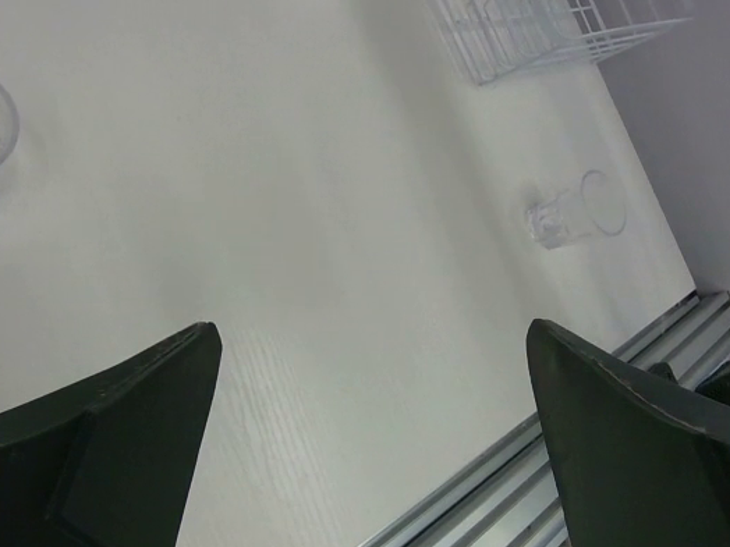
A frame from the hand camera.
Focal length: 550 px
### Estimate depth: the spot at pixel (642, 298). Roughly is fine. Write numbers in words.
Six hundred fourteen millimetres

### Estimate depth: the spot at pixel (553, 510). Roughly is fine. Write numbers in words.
Four hundred fifty-nine millimetres

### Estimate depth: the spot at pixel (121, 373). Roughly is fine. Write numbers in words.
One hundred four millimetres

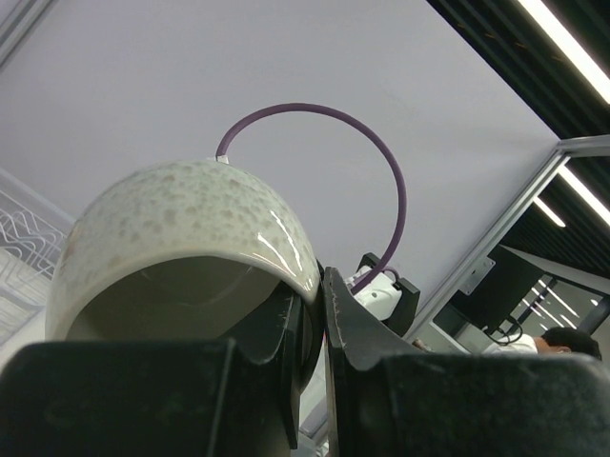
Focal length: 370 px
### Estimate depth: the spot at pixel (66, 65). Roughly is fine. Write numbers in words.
Seven hundred eighteen millimetres

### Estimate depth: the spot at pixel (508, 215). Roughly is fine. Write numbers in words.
Eight hundred fifty-three millimetres

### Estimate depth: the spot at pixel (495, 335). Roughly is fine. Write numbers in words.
Nine hundred fifty-four millimetres

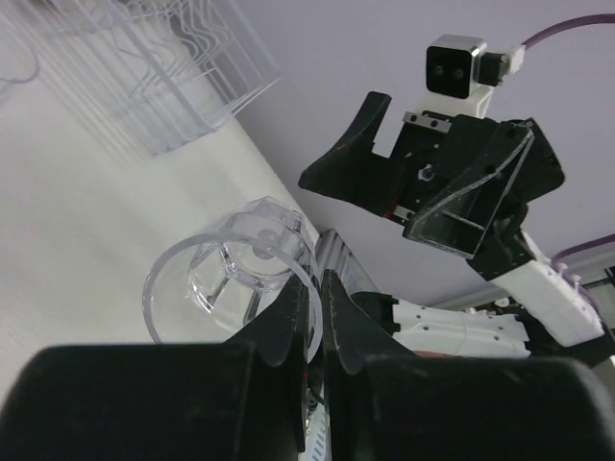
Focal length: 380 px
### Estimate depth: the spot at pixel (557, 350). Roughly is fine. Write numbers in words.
Four hundred ninety-seven millimetres

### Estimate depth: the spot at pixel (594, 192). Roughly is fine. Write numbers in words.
Six hundred ninety-two millimetres

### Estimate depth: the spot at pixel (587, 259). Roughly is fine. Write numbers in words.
Seven hundred sixty millimetres

